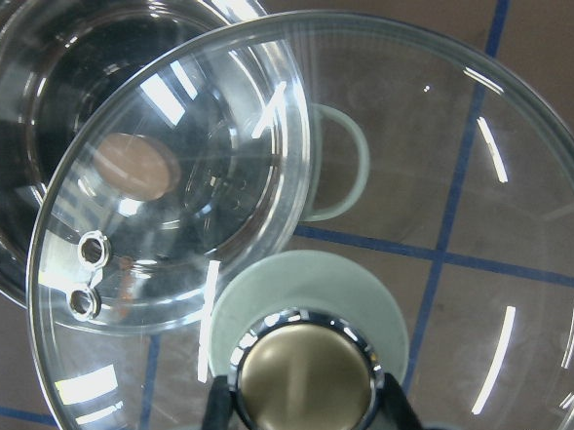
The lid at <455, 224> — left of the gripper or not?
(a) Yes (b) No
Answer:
(b) No
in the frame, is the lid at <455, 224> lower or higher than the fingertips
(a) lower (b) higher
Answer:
(b) higher
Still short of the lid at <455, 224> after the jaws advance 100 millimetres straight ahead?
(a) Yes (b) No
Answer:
(a) Yes
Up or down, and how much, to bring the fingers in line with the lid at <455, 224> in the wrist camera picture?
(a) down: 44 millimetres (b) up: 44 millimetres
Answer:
(b) up: 44 millimetres
